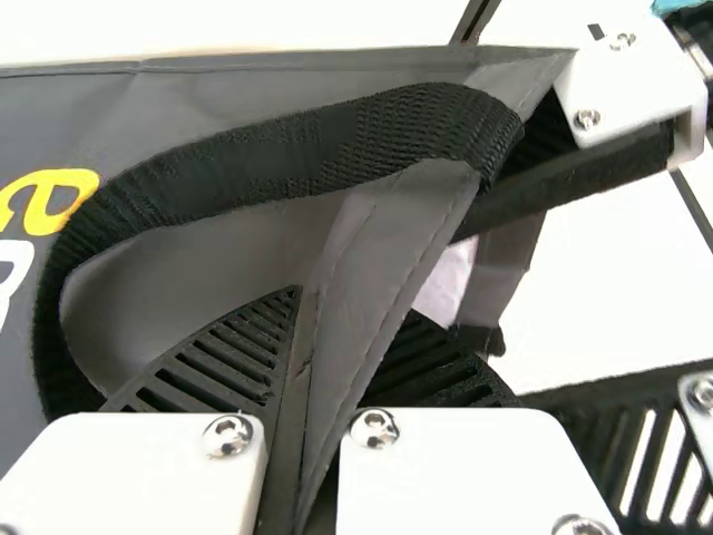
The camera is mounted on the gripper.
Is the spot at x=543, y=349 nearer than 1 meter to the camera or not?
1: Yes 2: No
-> 1
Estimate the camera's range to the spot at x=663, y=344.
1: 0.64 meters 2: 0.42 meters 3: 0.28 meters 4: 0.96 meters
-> 2
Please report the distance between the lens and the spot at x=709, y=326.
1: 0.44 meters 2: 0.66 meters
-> 1
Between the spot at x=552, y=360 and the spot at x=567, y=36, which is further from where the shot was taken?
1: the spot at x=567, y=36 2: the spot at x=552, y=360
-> 1
